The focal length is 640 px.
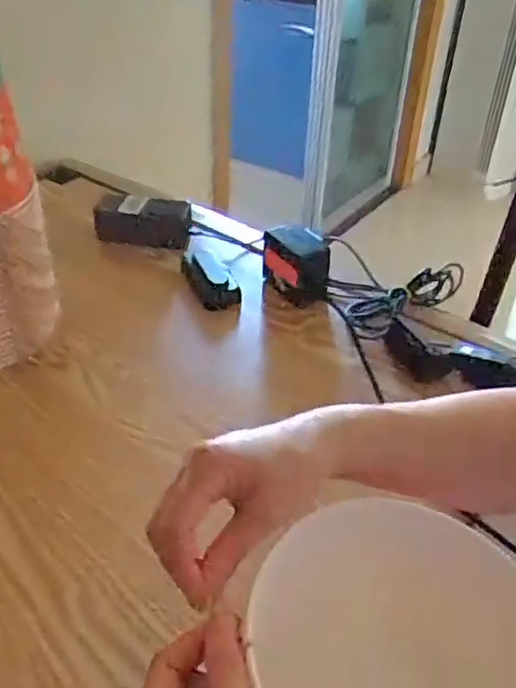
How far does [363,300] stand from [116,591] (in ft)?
1.378

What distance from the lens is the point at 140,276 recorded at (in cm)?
77.7

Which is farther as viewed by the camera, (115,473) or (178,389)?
(178,389)

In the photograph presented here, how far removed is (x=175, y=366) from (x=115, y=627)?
272mm

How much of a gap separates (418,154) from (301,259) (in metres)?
1.956

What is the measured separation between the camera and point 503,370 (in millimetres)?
658

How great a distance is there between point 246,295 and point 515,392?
14.25 inches

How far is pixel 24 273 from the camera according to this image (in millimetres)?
614

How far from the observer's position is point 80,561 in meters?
0.502

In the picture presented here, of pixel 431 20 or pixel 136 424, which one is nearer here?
pixel 136 424

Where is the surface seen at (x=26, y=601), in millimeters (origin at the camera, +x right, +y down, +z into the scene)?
(-170, 188, 476)

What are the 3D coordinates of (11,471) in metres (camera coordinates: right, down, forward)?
(-0.218, 0.112, 0.562)

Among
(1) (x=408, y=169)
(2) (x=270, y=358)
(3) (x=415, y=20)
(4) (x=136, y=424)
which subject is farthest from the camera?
(1) (x=408, y=169)

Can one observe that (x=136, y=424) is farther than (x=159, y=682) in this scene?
Yes

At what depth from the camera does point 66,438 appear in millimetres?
593

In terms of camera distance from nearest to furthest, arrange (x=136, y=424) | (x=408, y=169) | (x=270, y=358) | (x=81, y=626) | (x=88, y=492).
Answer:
(x=81, y=626) → (x=88, y=492) → (x=136, y=424) → (x=270, y=358) → (x=408, y=169)

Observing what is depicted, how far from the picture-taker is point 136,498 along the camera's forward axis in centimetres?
54.4

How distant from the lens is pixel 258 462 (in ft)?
1.217

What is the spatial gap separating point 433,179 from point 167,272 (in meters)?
2.097

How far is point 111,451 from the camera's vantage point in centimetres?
58.5

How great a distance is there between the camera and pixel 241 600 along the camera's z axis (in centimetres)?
35.2

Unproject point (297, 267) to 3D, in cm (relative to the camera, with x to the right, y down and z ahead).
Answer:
(4.6, -9.1, 74.6)

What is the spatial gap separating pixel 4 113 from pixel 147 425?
31.7 centimetres
